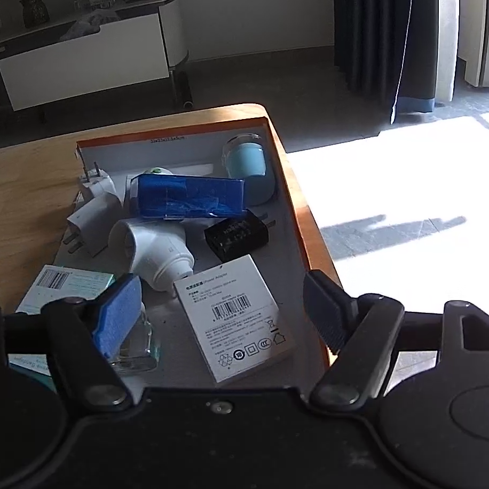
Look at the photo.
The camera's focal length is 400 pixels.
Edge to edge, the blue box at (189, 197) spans 34 mm.
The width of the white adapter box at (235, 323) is 59 mm.
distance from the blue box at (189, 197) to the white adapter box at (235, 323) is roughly 107 mm
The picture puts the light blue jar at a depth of 377 mm.
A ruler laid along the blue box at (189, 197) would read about 102 mm.
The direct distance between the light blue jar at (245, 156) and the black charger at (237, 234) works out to 80 mm.
